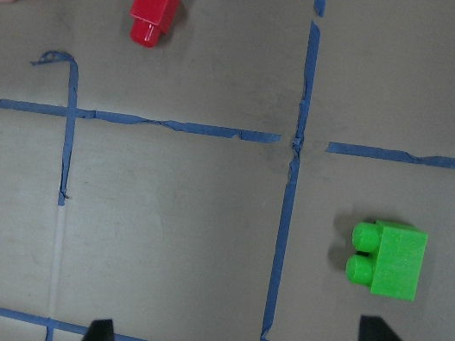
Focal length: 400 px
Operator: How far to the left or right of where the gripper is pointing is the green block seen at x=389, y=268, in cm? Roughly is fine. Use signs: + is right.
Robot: 15
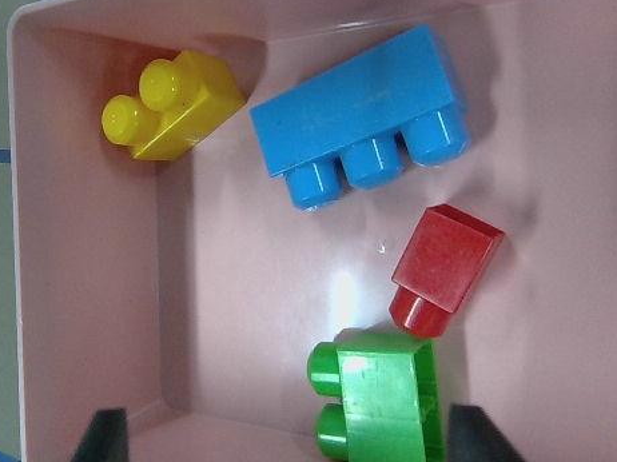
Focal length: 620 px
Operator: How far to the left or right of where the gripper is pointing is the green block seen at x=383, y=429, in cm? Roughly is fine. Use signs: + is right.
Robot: 5
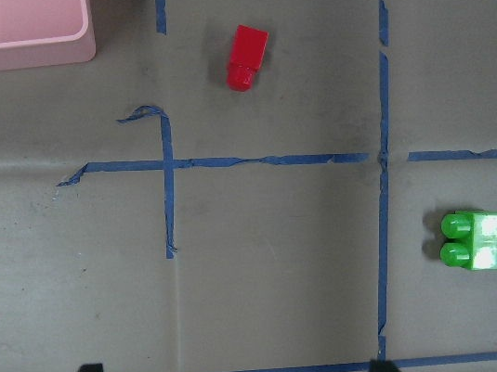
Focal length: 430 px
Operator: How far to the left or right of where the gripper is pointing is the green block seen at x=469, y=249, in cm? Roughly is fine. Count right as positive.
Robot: 28
